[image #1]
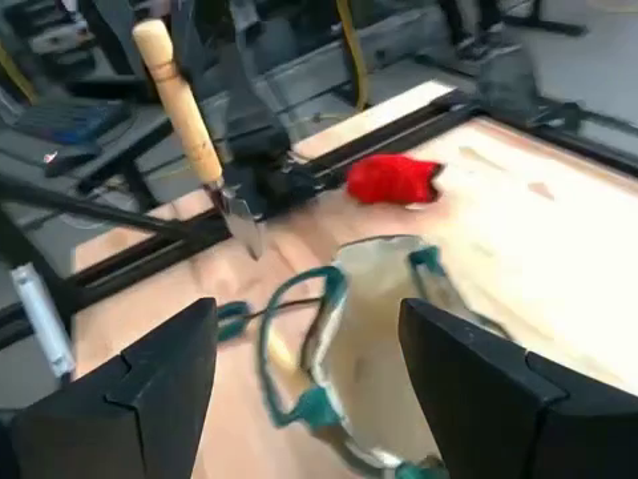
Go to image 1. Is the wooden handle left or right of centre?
left
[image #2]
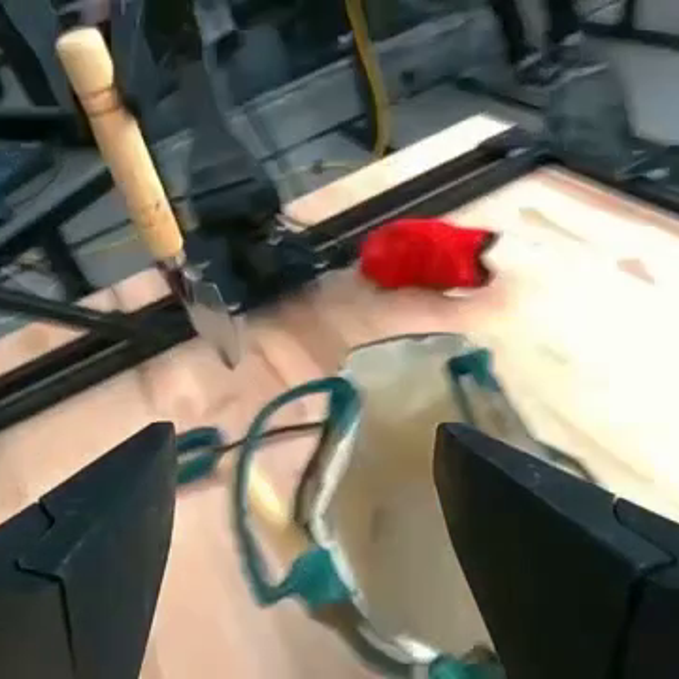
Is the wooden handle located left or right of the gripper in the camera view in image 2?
left
